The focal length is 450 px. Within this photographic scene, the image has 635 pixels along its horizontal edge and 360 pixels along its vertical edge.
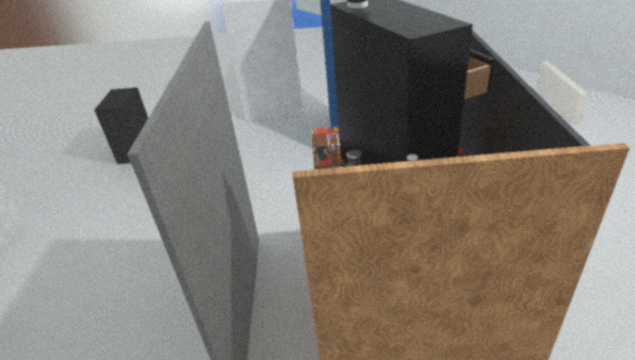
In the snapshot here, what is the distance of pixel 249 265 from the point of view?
212.4cm

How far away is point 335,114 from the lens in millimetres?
2917

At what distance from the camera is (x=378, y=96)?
1.432 m

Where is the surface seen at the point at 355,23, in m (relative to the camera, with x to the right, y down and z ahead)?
(0.121, -0.484, 1.424)

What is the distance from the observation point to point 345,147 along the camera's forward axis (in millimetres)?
1787

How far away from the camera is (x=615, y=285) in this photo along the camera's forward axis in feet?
6.462

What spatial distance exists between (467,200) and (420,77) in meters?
0.511

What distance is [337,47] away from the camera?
1584 millimetres

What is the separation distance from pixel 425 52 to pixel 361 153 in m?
0.525

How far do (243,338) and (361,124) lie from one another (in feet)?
3.230

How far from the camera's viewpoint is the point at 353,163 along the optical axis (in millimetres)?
1620

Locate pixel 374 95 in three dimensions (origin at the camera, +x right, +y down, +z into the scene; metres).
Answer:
(0.186, -0.272, 1.454)

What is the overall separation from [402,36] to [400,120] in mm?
250

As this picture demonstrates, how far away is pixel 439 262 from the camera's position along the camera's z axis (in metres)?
0.968

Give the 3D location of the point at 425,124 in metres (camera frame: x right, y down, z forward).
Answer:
(0.331, -0.171, 1.361)

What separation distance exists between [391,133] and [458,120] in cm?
21.9

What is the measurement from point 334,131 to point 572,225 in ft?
4.156

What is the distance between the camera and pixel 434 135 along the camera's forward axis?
1403mm
